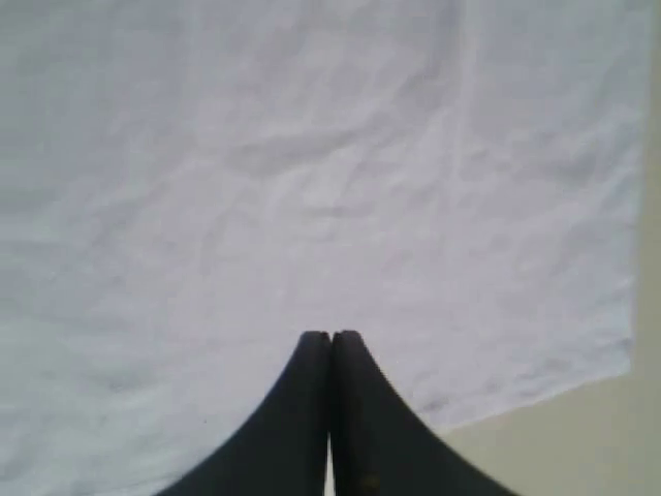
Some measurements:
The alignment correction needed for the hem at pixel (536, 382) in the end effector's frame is thirteen centimetres right and twelve centimetres down.
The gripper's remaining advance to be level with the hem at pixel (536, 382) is sixteen centimetres.
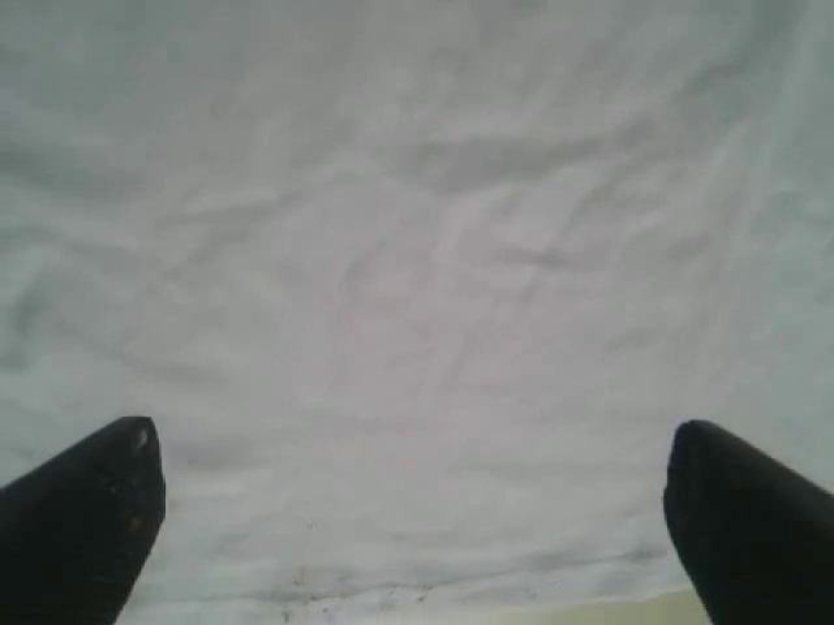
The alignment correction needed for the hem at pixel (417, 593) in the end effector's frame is zero centimetres right and twelve centimetres down.
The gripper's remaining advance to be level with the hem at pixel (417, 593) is nine centimetres.
